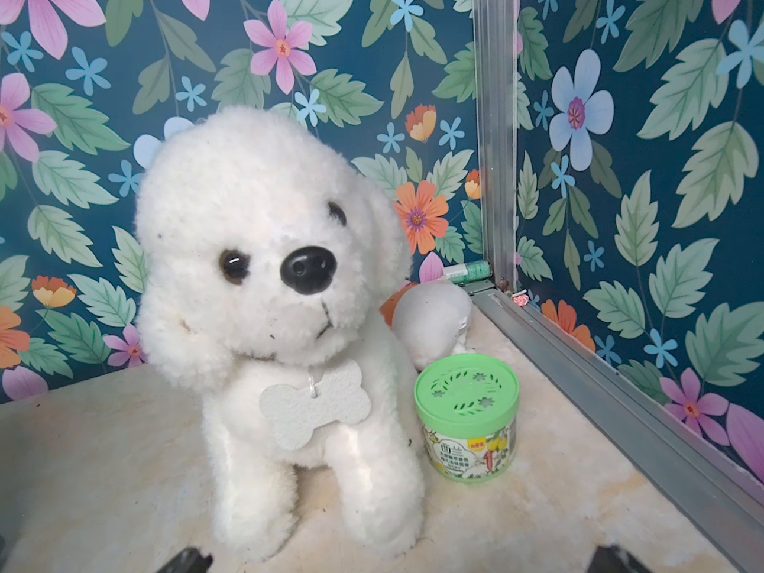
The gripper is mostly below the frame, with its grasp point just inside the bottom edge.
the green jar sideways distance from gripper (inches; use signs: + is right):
1.8
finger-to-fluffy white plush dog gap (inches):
3.9
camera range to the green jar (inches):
9.4
